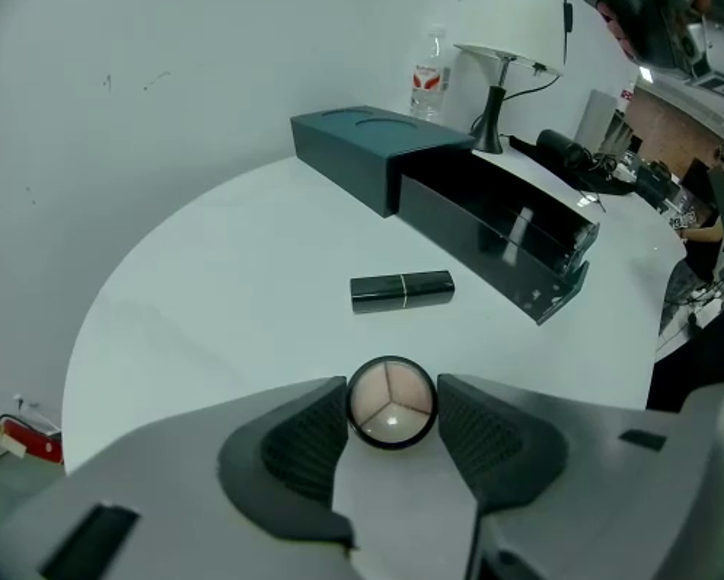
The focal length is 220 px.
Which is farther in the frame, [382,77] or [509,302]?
[382,77]

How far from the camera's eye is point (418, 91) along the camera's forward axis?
1.002 feet

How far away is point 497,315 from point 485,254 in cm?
5.0

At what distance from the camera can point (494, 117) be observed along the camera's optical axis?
0.329 meters

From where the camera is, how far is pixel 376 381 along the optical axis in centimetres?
12.7

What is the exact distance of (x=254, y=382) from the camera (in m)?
0.136

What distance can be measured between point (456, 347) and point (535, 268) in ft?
0.264

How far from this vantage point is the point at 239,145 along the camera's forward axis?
30.5 cm

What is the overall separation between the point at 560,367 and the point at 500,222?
168 mm

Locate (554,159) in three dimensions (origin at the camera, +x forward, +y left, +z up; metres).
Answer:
(0.353, -0.452, 0.309)

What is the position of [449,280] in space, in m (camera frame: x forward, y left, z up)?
(0.153, -0.064, 0.007)

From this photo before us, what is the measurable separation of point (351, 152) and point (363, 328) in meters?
0.184

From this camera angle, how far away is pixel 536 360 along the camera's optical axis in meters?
0.129

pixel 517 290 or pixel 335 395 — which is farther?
pixel 517 290

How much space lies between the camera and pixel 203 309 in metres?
0.171

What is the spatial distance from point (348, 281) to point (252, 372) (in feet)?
0.321

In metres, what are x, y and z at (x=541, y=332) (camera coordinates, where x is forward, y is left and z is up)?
(0.141, -0.141, -0.037)

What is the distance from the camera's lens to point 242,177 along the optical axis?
1.036 feet

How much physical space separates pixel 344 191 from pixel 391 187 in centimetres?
8.5

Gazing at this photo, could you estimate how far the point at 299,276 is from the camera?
7.37 inches

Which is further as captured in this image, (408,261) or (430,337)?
(408,261)

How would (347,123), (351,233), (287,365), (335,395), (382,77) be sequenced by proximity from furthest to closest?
(382,77), (347,123), (351,233), (287,365), (335,395)

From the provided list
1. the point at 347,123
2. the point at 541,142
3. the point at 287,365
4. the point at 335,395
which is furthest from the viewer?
the point at 541,142
